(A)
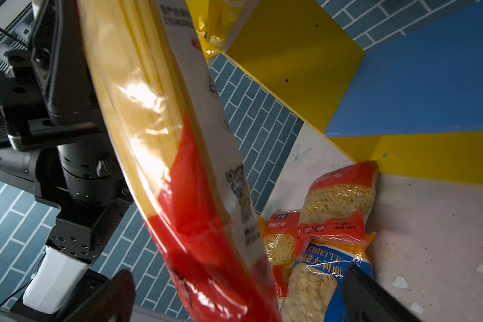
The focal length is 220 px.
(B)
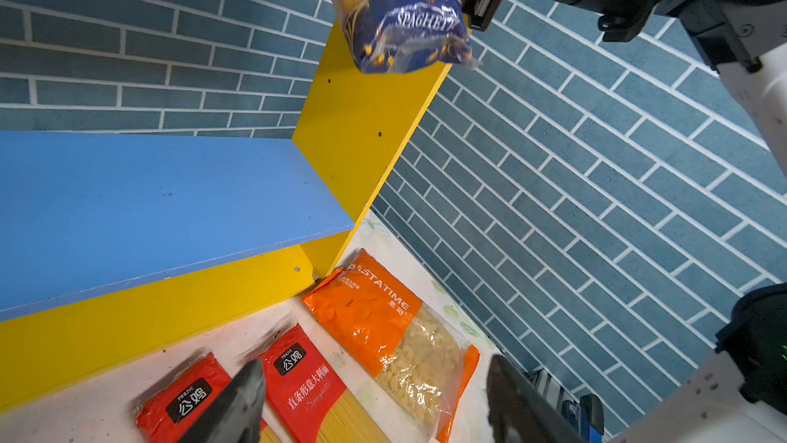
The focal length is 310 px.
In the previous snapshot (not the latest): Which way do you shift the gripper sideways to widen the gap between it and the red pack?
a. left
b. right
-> a
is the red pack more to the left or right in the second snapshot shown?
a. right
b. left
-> b
